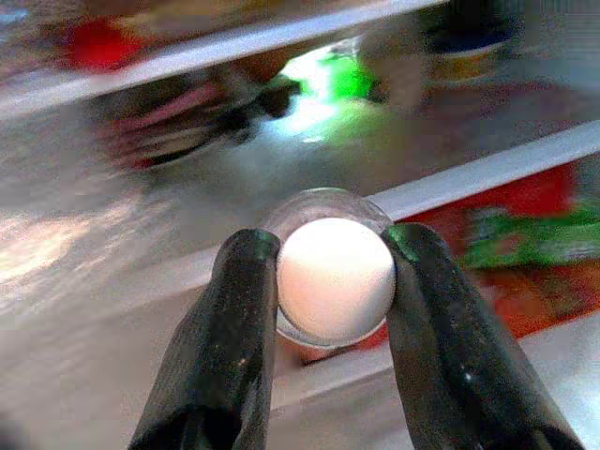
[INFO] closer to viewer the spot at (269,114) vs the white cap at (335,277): white cap at (335,277)
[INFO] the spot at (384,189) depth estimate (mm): 369
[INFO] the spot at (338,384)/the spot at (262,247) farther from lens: spot at (338,384)
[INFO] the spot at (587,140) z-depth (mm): 342
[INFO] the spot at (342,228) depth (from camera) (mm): 89
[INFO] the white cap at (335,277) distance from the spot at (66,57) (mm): 166
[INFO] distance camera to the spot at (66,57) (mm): 170
